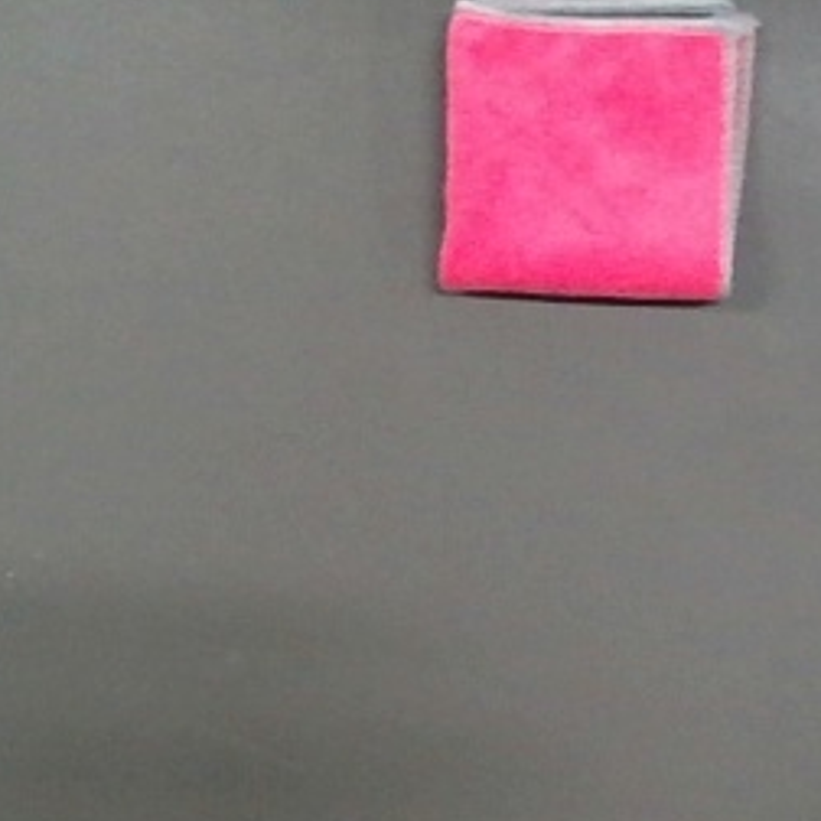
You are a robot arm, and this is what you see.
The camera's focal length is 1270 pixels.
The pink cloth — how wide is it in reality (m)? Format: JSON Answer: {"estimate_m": 0.119}
